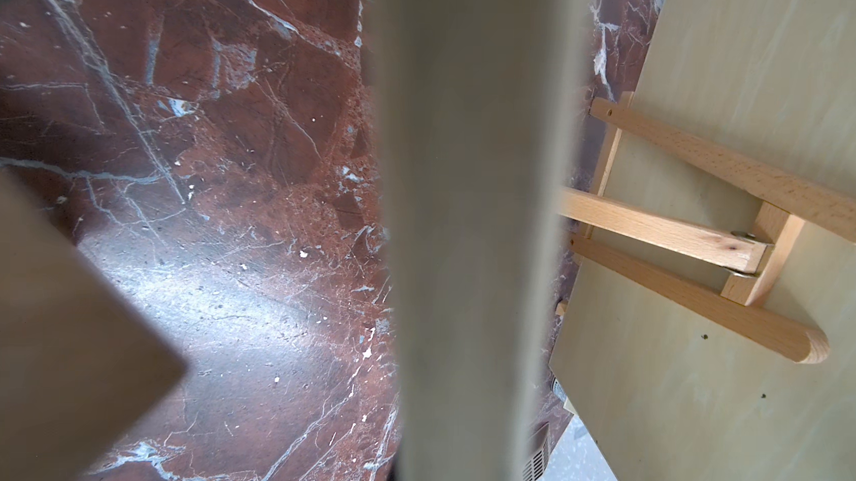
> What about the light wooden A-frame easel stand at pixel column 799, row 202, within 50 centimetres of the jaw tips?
yes
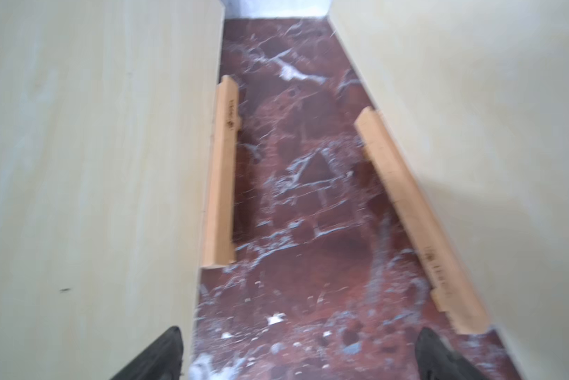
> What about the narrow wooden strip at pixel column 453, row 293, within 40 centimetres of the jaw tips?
yes
